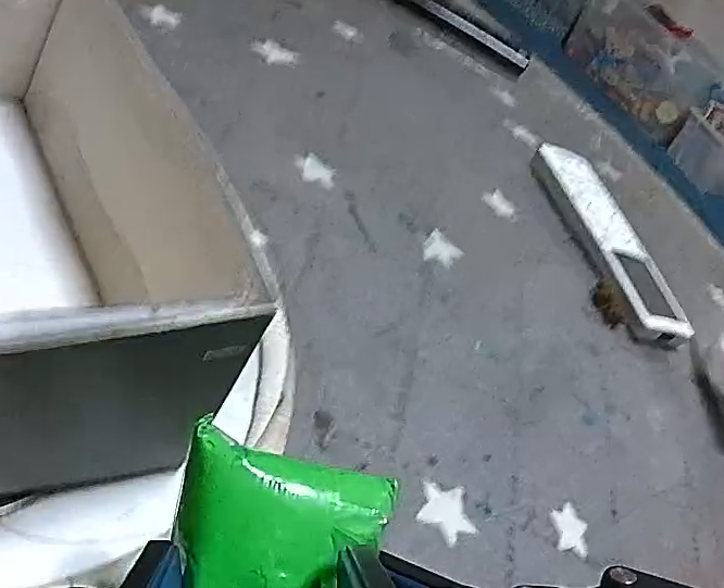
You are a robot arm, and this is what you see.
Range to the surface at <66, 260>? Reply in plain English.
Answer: Depth: 266 mm.
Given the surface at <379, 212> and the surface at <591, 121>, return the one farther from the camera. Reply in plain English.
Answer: The surface at <591, 121>, by depth.
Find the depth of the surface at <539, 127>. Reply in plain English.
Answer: The depth is 597 mm.
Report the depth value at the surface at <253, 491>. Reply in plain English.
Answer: Looks like 157 mm.
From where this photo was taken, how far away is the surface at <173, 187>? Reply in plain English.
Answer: Depth: 233 mm.
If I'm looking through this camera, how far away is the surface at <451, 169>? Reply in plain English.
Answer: I'd say 465 mm.
